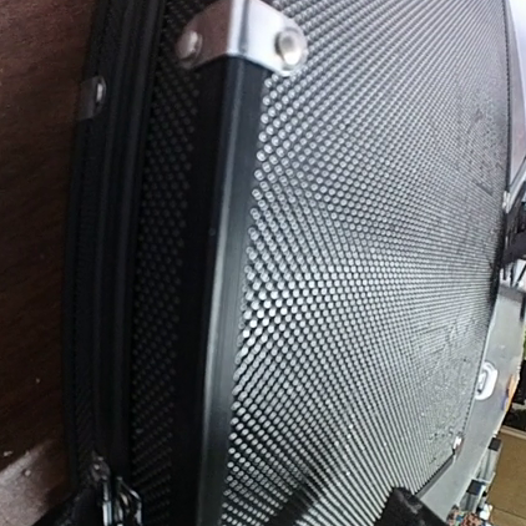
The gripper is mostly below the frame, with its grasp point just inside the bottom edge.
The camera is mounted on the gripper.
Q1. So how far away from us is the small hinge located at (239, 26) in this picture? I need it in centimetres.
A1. Roughly 5.4 centimeters.

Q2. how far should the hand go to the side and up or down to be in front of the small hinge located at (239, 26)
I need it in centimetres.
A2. Move the gripper 0.1 centimeters to the left and 10.1 centimeters up.

